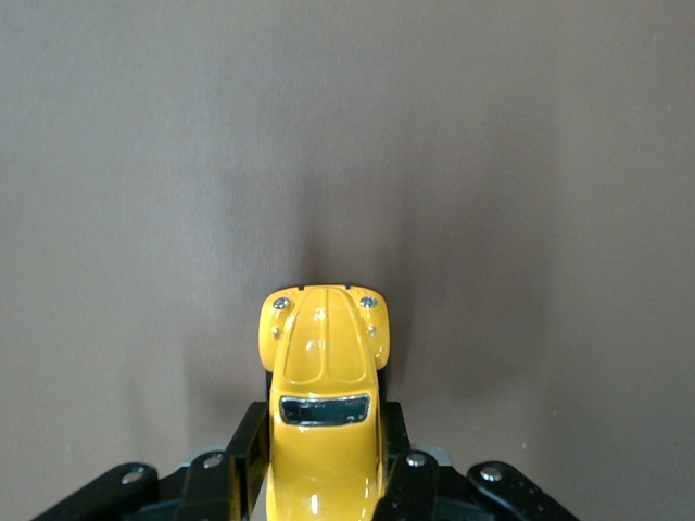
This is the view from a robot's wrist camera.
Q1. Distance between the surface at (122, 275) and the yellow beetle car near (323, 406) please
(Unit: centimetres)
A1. Around 9.3 cm.

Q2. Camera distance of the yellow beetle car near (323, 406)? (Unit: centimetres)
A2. 13.7 cm, roughly.

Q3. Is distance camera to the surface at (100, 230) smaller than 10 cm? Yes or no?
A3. no

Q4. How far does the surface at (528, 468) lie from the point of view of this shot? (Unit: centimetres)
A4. I'd say 17.9 cm.

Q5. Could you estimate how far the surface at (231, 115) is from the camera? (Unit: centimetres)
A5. It's roughly 15.8 cm from the lens.

